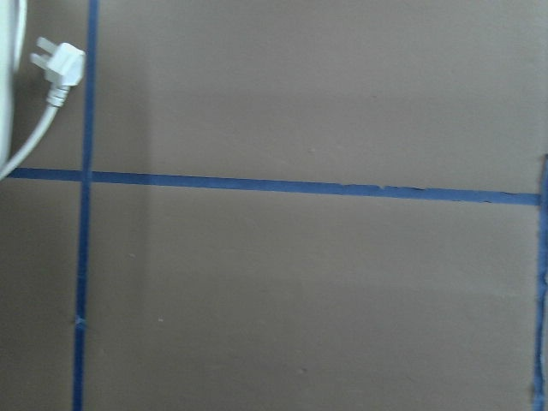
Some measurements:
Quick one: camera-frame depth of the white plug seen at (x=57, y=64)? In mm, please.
346 millimeters, roughly.
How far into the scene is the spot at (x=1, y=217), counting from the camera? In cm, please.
About 38 centimeters from the camera.
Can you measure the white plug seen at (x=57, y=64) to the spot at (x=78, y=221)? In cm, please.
Straight line: 14 centimeters.
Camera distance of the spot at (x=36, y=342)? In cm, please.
The spot at (x=36, y=342) sits about 37 centimeters away.
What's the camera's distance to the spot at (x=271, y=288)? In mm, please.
Roughly 352 millimeters from the viewpoint.
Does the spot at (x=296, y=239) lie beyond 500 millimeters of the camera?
no
